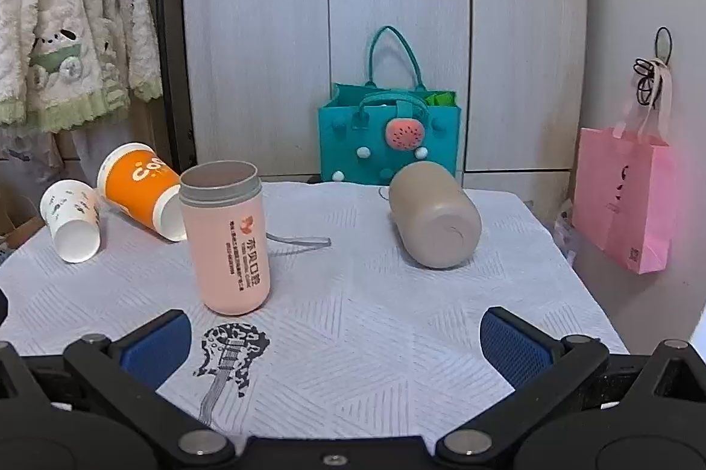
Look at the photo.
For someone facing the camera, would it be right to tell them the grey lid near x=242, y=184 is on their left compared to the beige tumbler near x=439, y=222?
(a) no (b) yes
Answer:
a
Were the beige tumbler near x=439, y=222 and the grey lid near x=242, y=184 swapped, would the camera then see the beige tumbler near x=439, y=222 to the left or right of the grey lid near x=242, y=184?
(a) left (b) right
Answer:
a
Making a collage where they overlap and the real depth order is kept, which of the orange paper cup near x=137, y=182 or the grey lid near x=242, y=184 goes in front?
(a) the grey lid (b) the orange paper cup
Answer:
a
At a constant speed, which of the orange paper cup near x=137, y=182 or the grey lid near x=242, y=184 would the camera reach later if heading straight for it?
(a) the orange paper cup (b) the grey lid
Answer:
a
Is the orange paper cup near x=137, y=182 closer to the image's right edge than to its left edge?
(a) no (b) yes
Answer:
a
